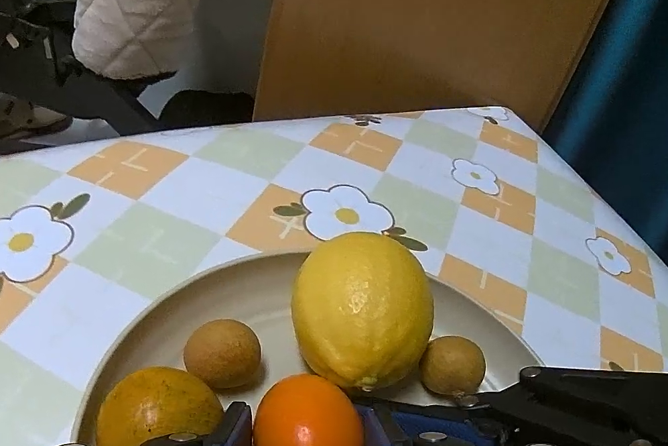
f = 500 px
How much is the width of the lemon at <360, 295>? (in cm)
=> Roughly 5.3 centimeters.
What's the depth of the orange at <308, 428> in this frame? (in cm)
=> Roughly 14.6 centimeters.
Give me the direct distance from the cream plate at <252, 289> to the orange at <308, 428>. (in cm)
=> Roughly 8.0 centimeters.
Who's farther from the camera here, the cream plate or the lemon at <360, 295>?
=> The cream plate.
